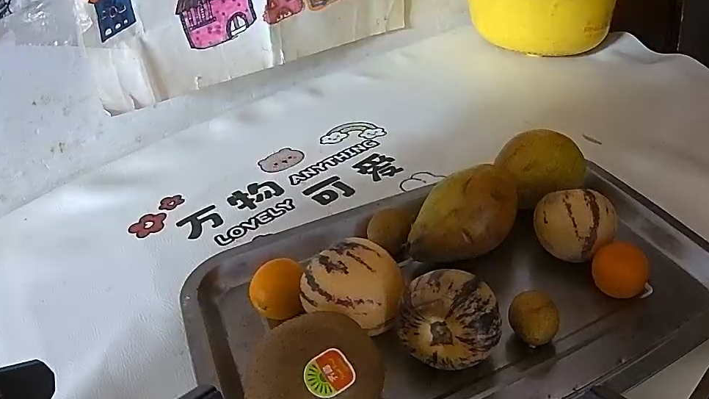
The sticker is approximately 2.2 centimetres in width.
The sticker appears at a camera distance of 22.1 centimetres.
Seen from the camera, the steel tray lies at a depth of 27.6 centimetres.
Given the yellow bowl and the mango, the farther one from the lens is the yellow bowl.
